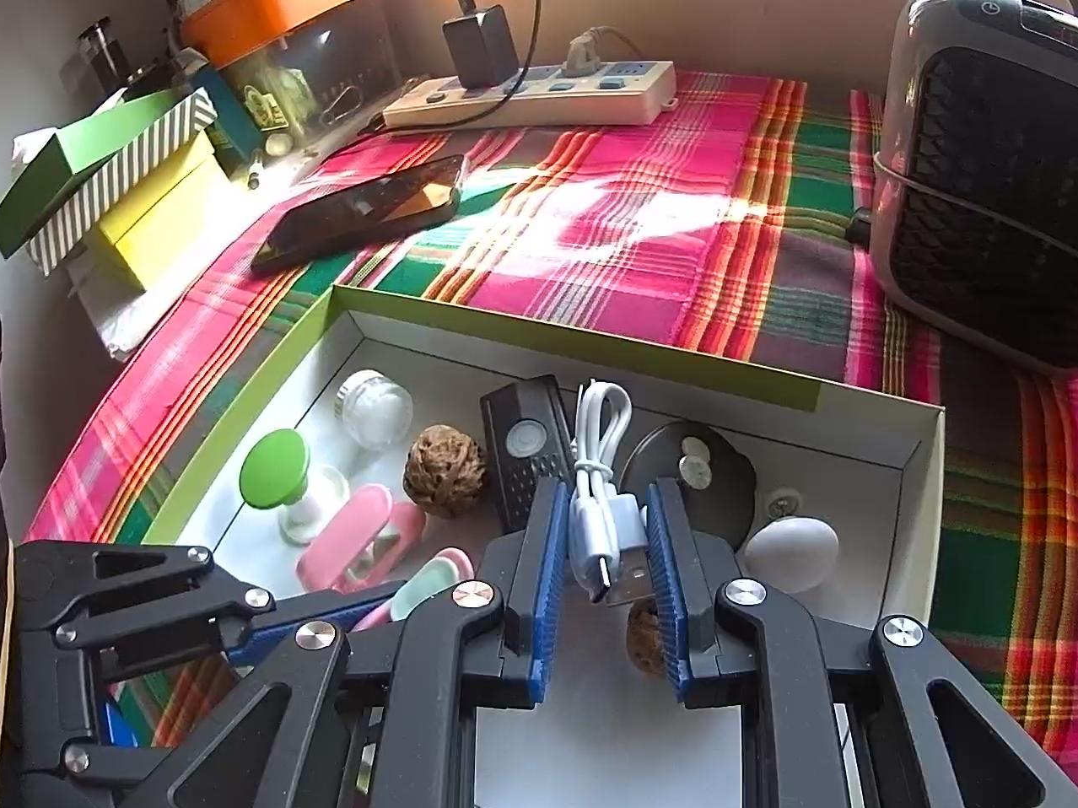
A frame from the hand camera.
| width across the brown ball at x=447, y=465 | 2.5 centimetres |
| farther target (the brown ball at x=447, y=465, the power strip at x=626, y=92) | the power strip |
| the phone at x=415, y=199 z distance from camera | 29.7 centimetres |
